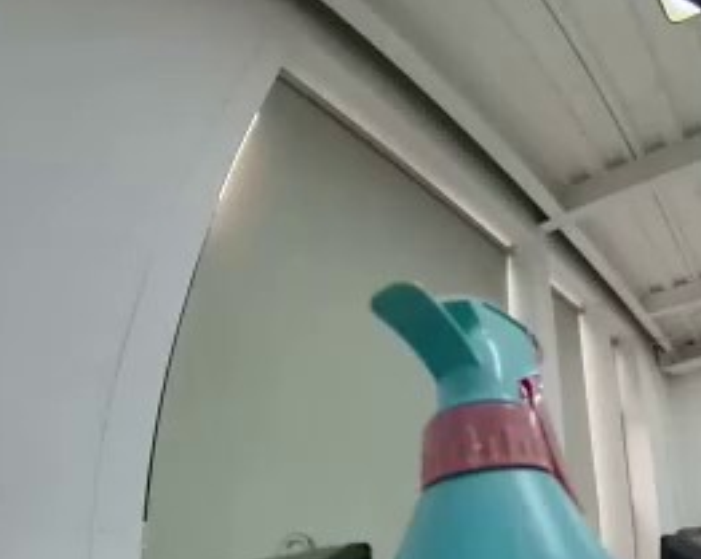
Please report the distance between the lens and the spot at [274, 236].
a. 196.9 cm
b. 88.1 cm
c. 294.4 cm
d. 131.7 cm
d. 131.7 cm
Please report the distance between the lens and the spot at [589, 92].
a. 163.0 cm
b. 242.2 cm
a. 163.0 cm
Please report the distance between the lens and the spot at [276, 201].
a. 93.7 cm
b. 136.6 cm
b. 136.6 cm
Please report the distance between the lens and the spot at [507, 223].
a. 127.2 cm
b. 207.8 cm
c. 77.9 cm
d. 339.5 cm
b. 207.8 cm
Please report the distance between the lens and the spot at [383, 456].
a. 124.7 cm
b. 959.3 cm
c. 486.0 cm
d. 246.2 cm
a. 124.7 cm
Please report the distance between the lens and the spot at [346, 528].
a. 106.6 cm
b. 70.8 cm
a. 106.6 cm
